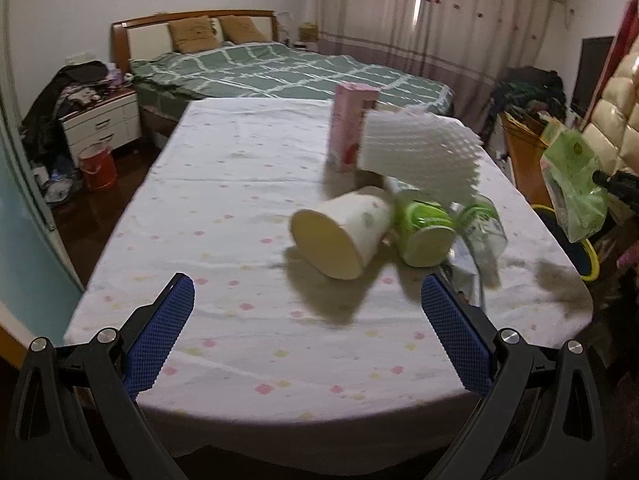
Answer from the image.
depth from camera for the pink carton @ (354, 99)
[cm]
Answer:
34.9 cm
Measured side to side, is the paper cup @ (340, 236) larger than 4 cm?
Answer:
Yes
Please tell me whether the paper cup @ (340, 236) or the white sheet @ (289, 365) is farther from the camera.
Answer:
The paper cup
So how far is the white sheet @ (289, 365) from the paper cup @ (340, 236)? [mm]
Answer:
111 mm
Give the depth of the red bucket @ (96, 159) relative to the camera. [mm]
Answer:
1371 mm
